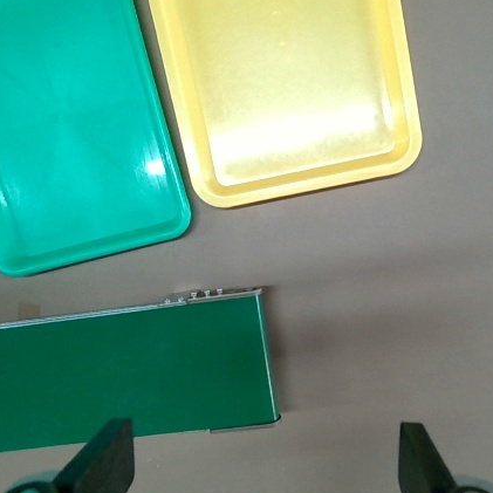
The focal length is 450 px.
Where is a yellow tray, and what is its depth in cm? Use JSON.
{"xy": [290, 83], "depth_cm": 52.2}
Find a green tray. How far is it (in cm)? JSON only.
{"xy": [38, 72], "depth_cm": 52.8}
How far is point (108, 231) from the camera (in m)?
0.554
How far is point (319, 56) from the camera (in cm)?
51.6
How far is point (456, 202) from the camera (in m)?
0.540
